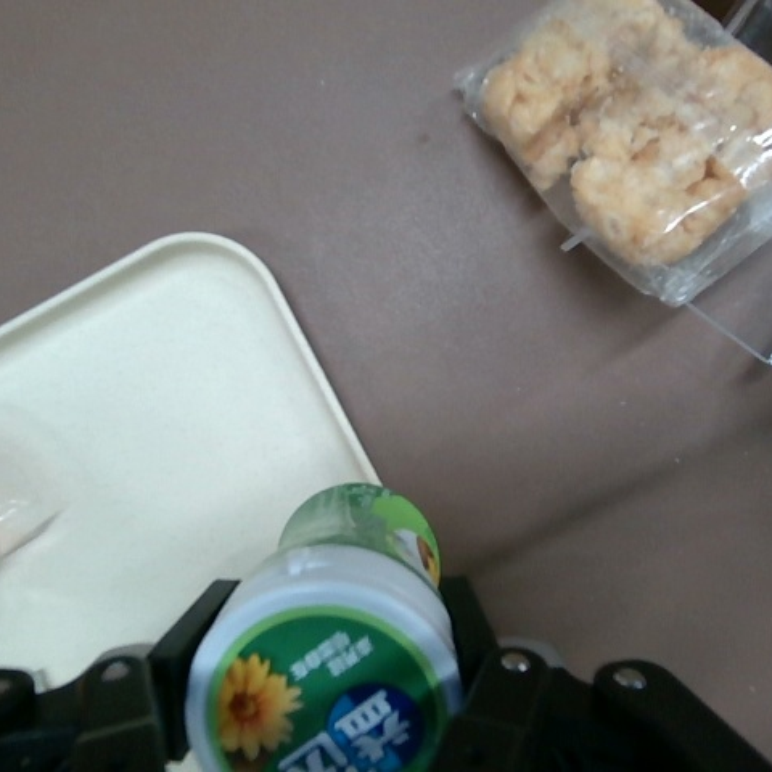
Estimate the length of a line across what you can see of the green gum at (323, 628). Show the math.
Physical span ≈ 4.6 cm
Edges: (211, 628), (451, 628)
Apparent span = 451 - 211 = 240 px
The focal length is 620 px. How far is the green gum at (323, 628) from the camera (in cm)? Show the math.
Depth = focal length × physical span / apparent span = 620 × 4.6 / 240 = 11.9 cm
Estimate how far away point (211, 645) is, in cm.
11.8
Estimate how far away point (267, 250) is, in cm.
23.6
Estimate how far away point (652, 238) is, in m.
0.17
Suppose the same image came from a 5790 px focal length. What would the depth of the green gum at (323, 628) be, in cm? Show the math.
Depth = focal length × physical span / apparent span = 5790 × 4.6 / 240 = 111.0 cm
